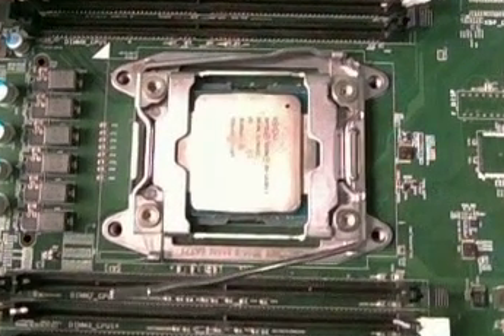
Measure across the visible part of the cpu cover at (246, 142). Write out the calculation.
True size ~ 7.5 cm
Edge pixels: (246, 54), (246, 262)
Apparent size = 262 - 54 = 208 px
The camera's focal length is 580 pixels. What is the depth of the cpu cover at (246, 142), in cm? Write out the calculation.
Depth = focal length * true size / apparent size = 580 * 7.5 / 208 = 20.9 cm
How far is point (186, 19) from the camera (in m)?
0.22
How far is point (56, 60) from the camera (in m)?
0.22
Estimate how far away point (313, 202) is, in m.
0.20
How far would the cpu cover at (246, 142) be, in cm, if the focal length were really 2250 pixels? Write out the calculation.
Depth = focal length * true size / apparent size = 2250 * 7.5 / 208 = 81.1 cm
